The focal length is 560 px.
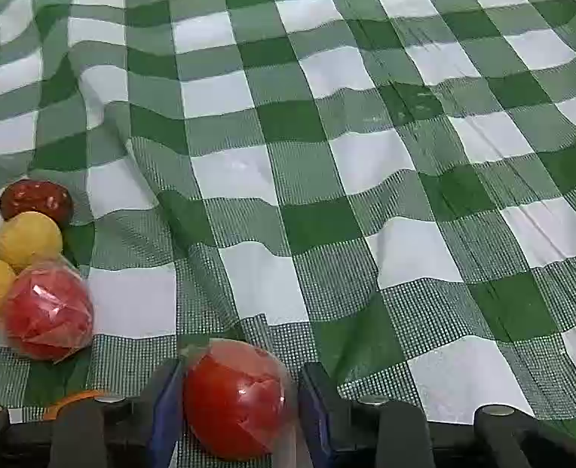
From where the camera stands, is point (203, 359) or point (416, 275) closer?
point (203, 359)

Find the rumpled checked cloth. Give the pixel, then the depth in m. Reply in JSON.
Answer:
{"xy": [400, 56], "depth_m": 0.277}

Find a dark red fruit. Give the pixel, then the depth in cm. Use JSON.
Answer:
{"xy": [36, 200], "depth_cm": 20.7}

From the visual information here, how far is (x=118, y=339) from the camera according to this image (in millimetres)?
175

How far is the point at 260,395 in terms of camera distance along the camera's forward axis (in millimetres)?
130

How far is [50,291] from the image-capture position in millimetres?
163

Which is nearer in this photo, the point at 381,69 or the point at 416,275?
the point at 416,275

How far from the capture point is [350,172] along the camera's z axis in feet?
0.742

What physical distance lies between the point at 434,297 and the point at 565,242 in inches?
2.39

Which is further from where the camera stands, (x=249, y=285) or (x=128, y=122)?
(x=128, y=122)

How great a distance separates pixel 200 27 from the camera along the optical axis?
30.4 cm

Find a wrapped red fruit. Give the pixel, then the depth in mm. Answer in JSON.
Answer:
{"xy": [46, 312], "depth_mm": 160}

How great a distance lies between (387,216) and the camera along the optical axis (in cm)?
20.7

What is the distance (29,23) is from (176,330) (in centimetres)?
24.9

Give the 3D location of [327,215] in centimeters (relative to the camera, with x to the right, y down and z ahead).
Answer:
(1.5, -0.7, 21.2)

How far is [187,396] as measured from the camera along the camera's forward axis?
133 millimetres

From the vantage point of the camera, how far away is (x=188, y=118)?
0.245m

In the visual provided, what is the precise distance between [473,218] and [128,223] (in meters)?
0.130

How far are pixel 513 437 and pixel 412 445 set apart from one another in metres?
0.017

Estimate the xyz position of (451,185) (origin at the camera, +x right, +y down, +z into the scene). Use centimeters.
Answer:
(6.5, -1.9, 21.7)
